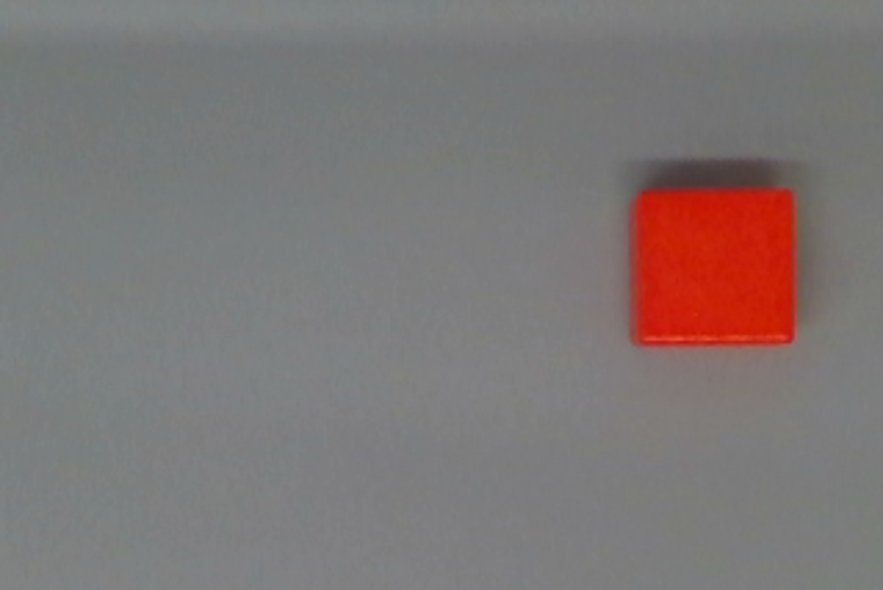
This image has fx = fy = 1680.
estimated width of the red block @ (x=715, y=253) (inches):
1.8
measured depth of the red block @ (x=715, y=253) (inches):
18.9
